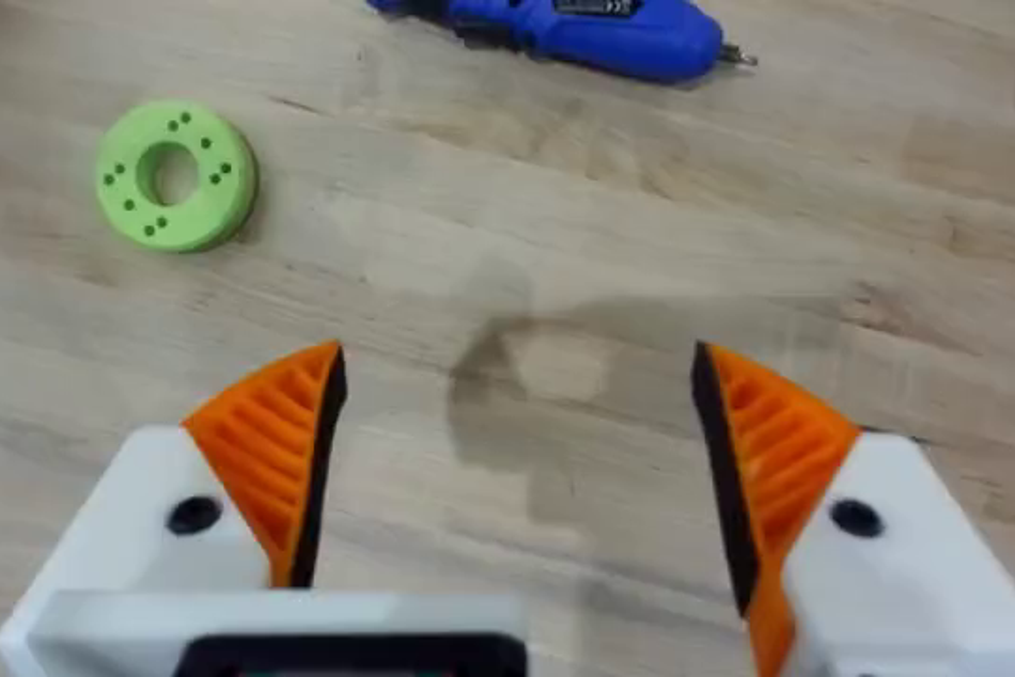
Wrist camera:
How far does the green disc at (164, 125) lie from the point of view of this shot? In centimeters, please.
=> around 40.2 centimeters
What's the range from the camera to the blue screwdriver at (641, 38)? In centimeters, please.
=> around 37.9 centimeters
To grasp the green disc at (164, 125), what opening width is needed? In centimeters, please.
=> around 9.1 centimeters
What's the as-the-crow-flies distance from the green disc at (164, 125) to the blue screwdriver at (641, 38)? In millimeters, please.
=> around 279 millimeters
